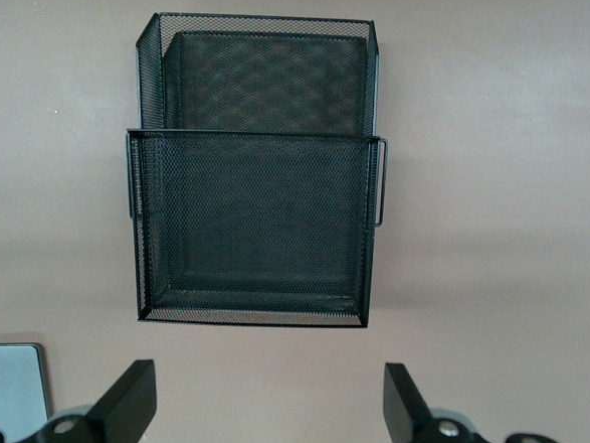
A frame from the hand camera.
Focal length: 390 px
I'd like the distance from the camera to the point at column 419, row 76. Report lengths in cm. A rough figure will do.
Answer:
51 cm
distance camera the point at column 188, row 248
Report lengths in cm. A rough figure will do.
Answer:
54 cm
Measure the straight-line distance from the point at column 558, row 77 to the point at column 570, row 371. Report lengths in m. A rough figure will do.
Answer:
0.42 m
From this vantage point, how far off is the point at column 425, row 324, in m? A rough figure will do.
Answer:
0.56 m
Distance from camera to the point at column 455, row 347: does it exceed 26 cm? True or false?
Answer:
true
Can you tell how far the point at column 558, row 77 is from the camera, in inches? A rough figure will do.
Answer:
20 in
